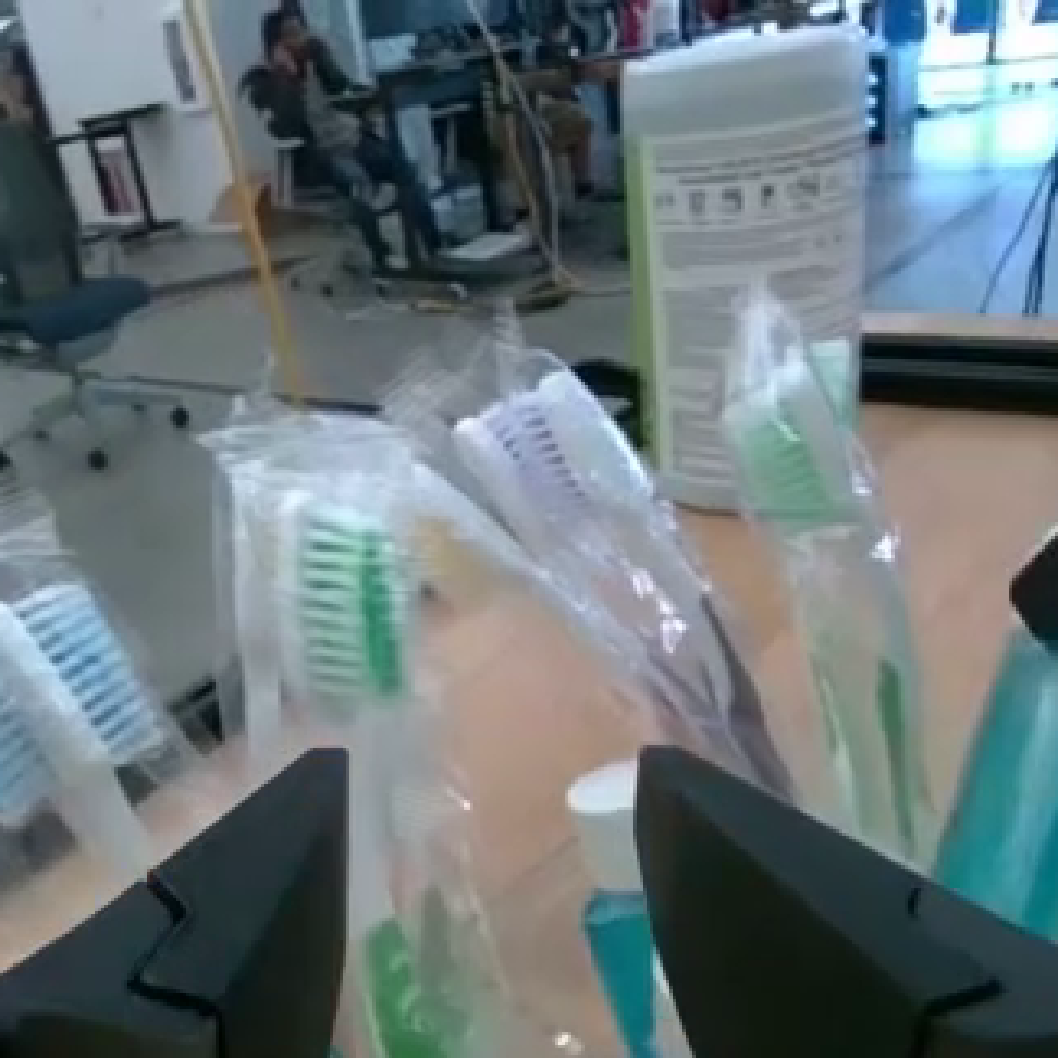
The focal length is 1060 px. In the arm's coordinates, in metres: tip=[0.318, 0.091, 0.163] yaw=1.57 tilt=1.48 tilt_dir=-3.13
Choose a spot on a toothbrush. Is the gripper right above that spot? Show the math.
Toothbrush: at (351, 599)
Going straight down, the gripper lands: below the image
Gap right in the image ≈ -0.012 m
Gap up in the image ≈ 0.017 m
Image right, in the arm's axes = (cos(yaw), sin(yaw)) = (cos(1.57), sin(1.57)) = (0.001, 1.000)
Image up, in the arm's axes = (-sin(yaw), cos(yaw)) = (-1.000, 0.001)
Move = gap right · image right + gap up · image up = -0.012 · (0.001, 1.000) + 0.017 · (-1.000, 0.001) = (-0.017, -0.012) m
New position = tip + move = (0.318, 0.091) + (-0.017, -0.012) = (0.301, 0.079) m
Distance to move = √((-0.017)² + (-0.012)²) = 0.021 m
Lined up (within 0.02 m)? 0.021 ≥ 0.02, so no
